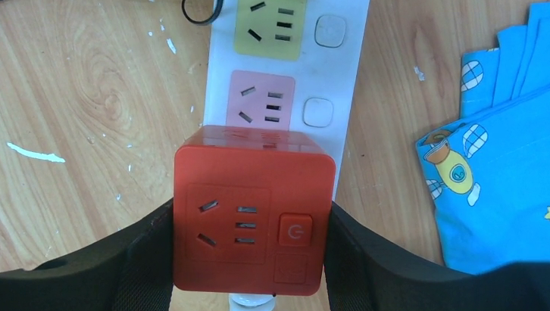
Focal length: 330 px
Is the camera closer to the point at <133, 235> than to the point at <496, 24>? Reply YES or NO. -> YES
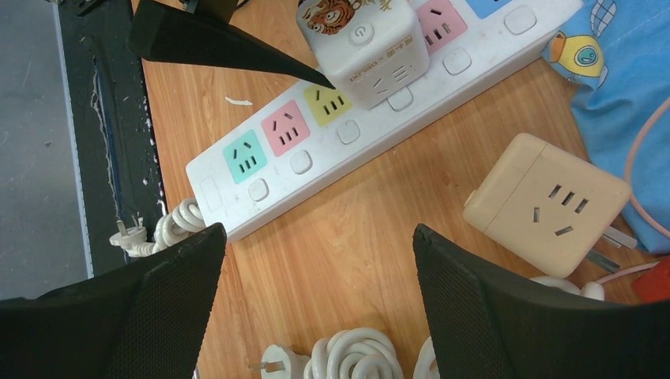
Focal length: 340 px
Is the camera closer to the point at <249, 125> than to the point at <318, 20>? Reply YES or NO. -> NO
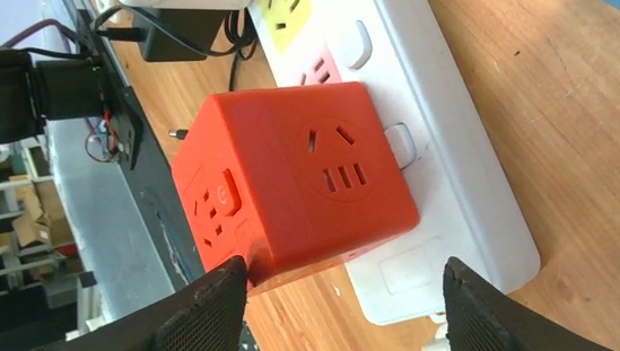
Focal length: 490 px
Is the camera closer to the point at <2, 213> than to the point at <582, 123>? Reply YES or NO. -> NO
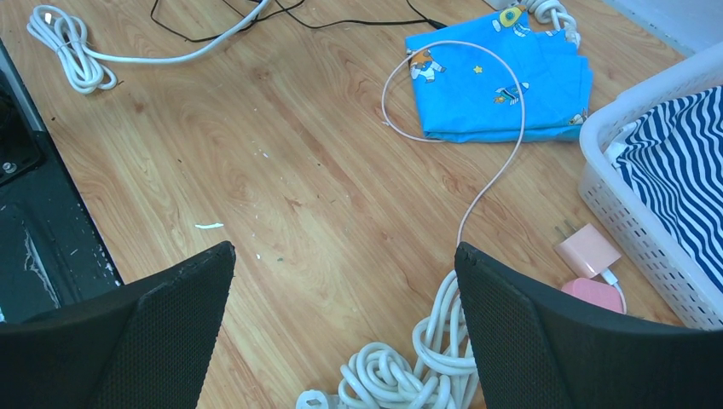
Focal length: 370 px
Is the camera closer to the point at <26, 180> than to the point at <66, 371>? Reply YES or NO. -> NO
